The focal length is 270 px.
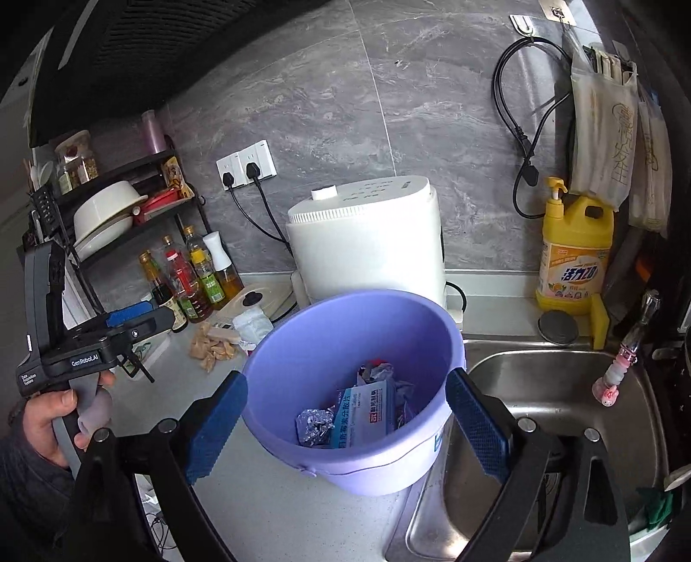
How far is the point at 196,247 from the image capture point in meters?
0.661

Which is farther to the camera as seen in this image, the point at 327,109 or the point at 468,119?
the point at 327,109

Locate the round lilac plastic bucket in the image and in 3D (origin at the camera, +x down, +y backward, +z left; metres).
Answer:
(276, 371), at (0.079, -0.264, 0.072)

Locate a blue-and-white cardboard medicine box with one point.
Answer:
[367, 415]

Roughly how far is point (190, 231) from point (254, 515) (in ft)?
2.304

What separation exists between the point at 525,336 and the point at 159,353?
32.86 inches

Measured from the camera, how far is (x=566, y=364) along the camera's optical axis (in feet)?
1.064

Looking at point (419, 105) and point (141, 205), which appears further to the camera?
point (141, 205)

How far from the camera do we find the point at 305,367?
0.298m

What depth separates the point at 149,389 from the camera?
464mm

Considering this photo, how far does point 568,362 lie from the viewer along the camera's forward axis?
1.053 ft

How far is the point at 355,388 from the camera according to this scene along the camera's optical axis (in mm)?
280

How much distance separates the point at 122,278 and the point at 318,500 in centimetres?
76.2

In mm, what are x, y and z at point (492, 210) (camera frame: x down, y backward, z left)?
(-154, -411, -265)

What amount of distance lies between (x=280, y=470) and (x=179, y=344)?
0.486m

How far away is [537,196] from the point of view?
351 millimetres

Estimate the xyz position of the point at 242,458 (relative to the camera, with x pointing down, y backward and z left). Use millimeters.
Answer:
(232, -308, 148)

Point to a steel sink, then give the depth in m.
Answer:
(557, 415), 0.353 m

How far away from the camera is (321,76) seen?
374 millimetres

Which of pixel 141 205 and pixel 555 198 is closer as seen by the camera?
pixel 555 198
